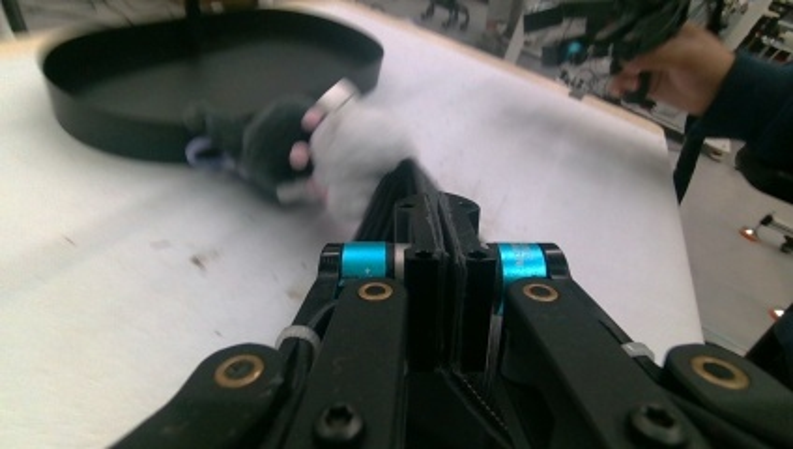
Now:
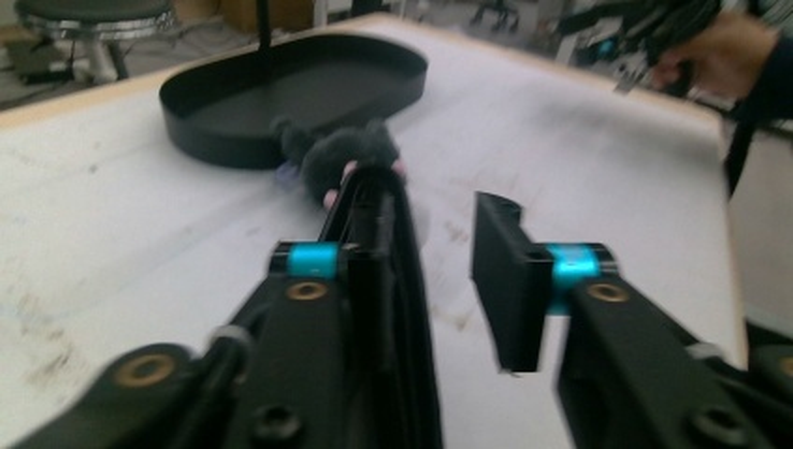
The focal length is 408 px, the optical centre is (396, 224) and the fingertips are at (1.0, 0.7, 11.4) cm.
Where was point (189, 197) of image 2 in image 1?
[77, 195]
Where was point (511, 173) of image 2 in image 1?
[474, 178]
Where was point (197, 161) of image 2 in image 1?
[91, 150]
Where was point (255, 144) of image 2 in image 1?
[169, 132]
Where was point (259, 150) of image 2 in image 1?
[173, 139]
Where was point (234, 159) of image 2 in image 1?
[141, 149]
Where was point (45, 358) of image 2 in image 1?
out of view
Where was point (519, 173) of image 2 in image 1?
[482, 178]
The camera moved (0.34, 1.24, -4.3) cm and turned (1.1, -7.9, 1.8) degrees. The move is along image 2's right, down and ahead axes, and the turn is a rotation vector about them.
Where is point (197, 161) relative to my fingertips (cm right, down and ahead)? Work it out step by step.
In image 1: (91, 150)
Lens distortion: small
Corrected for the turn = (91, 150) rotated by (-1.1, 7.9, -1.8) degrees = (170, 172)
Shift in x = 170 − 197 = -27 px
Pixels from centre = 170 − 396 = -226 px
Depth = (focal length × move right − pixels from centre × move ahead) ÷ shift = (408 × 0.34 − (-226) × (-4.3)) ÷ (-27) = (138.72 − 971.8) ÷ (-27) = -833.08 ÷ (-27) = 30.9 cm
Right of the camera = (x − centre x) × depth ÷ focal length = (197 − 396) × 30.9 ÷ 408 = -15.1 cm
Down from the camera = (y − centre y) × depth ÷ focal length = (161 − 224) × 30.9 ÷ 408 = -4.8 cm
From the fingertips = (right, down, depth) − fingertips = (-15.1, -4.8, 30.9) − (1.0, 0.7, 11.4) = (-16.1, -5.5, 19.5) cm
Between the fingers? no
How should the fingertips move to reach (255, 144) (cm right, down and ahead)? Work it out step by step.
In image 1: (169, 132)
Lens distortion: small
Corrected for the turn = (169, 132) rotated by (-1.1, 7.9, -1.8) degrees = (236, 152)
Shift in x = 236 − 255 = -19 px
Pixels from centre = 236 − 396 = -160 px
Depth = (focal length × move right − pixels from centre × move ahead) ÷ shift = (408 × 0.34 − (-160) × (-4.3)) ÷ (-19) = (138.72 − 688) ÷ (-19) = -549.28 ÷ (-19) = 28.9 cm
Right of the camera = (x − centre x) × depth ÷ focal length = (255 − 396) × 28.9 ÷ 408 = -10.0 cm
Down from the camera = (y − centre y) × depth ÷ focal length = (144 − 224) × 28.9 ÷ 408 = -5.7 cm
From the fingertips = (right, down, depth) − fingertips = (-10.0, -5.7, 28.9) − (1.0, 0.7, 11.4) = (-11.0, -6.4, 17.5) cm
Between the fingers? no
